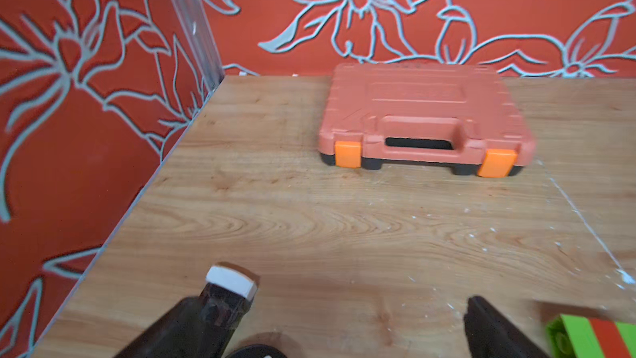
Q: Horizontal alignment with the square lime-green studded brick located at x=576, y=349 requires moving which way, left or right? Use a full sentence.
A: Horizontally, the square lime-green studded brick located at x=576, y=349 is offset from the gripper to the right.
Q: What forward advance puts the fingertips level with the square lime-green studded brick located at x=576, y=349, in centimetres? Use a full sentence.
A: The axial distance from the jaws to the square lime-green studded brick located at x=576, y=349 is 5.7cm.
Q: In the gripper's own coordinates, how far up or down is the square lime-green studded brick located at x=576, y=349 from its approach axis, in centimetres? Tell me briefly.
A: Move the gripper 12.4cm down.
